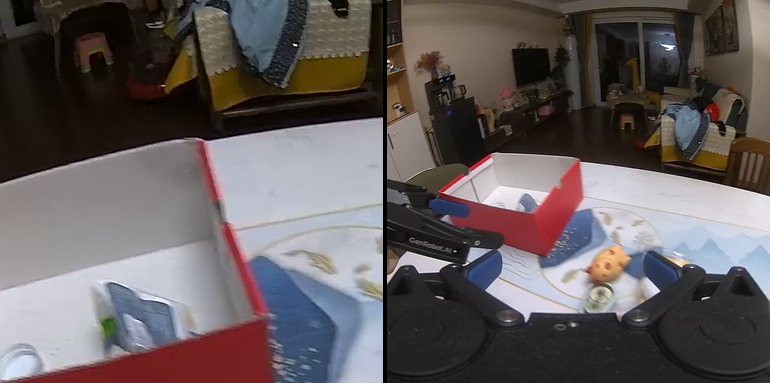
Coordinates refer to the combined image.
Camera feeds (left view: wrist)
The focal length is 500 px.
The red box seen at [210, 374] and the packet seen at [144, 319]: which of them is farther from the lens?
The packet
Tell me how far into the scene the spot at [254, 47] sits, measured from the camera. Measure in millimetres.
Approximately 1787 mm
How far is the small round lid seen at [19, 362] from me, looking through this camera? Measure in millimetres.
Approximately 377 mm
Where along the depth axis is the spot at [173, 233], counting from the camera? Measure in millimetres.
Approximately 466 mm
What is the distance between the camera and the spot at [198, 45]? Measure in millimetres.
Approximately 1933 mm
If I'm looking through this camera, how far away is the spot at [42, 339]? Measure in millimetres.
Approximately 408 mm
